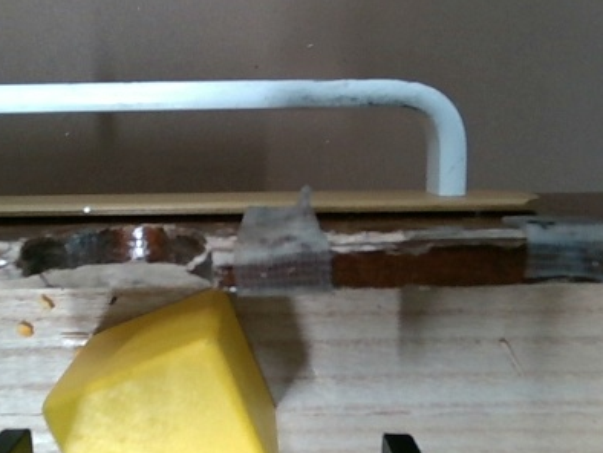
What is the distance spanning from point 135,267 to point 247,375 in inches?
2.17

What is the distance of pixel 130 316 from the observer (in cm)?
19.5

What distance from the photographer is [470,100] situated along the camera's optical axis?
305 mm

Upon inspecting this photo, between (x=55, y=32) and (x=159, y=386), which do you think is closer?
(x=159, y=386)

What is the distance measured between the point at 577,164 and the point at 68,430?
0.275 metres

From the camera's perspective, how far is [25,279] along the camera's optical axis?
125 millimetres

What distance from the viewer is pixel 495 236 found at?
12.9 centimetres

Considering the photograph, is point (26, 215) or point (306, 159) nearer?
point (26, 215)

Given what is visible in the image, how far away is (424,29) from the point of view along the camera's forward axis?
11.64 inches

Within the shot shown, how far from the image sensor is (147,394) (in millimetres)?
148

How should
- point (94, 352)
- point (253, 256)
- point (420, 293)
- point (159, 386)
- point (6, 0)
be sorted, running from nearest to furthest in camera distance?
point (253, 256) < point (159, 386) < point (94, 352) < point (420, 293) < point (6, 0)

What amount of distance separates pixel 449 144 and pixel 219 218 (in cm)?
6.3

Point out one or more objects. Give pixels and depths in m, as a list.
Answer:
- block (164, 423): 0.149 m

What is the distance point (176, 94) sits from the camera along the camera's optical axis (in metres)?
0.153

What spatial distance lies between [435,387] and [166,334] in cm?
9.6

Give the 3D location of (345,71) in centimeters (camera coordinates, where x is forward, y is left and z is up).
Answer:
(29.7, -2.1, 7.7)

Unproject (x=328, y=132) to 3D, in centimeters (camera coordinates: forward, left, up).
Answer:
(30.3, -1.3, 4.8)

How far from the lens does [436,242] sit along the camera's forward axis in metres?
0.128
